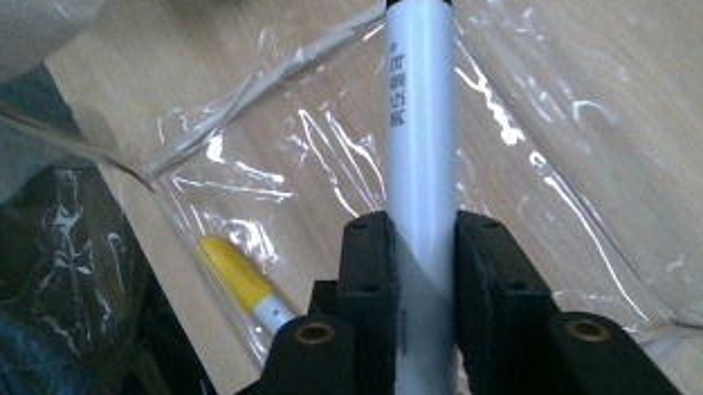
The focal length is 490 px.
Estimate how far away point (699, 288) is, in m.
0.259
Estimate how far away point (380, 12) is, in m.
0.279
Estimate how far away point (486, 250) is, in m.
0.087
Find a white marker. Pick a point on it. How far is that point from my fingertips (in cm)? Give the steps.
Where the fingertips would meet: at (417, 246), depth ≈ 11.2 cm
White marker: at (421, 66), depth ≈ 10.7 cm
Forward = object depth - fingertip depth = 10.7 - 11.2 = -0.5 cm
Right of the fingertips ≈ 0.1 cm
Down from the fingertips ≈ -4.0 cm
Distance = √(forward² + right² + down²) = √((-0.5)² + 0.1² + (-4.0)²) = 4.0 cm
